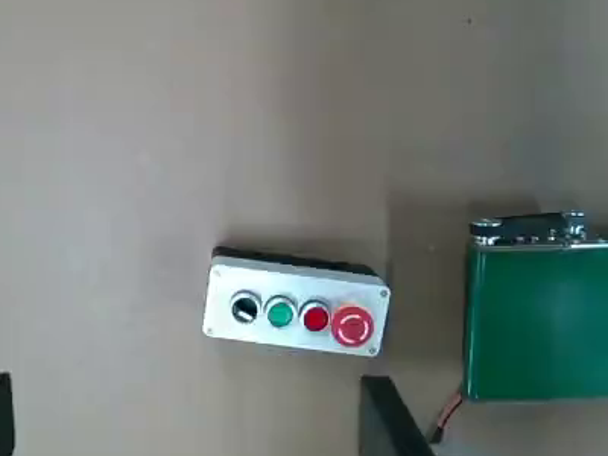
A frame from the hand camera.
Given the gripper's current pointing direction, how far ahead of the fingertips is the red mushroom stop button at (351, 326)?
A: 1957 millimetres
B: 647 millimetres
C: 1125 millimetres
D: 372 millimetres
D: 372 millimetres
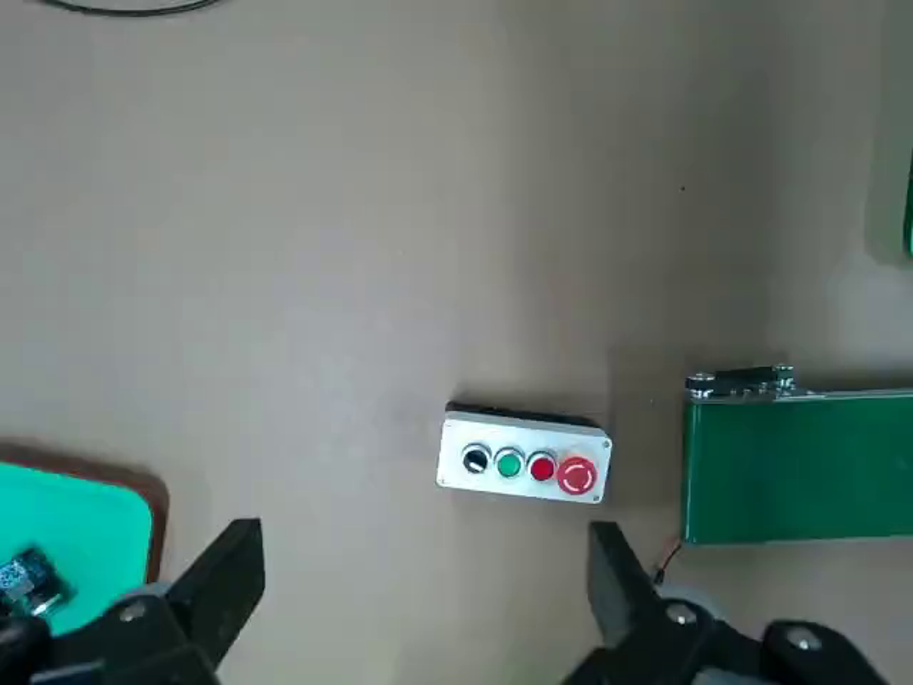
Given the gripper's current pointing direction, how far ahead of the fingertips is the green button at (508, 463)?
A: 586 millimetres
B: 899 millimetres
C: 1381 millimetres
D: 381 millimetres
D: 381 millimetres
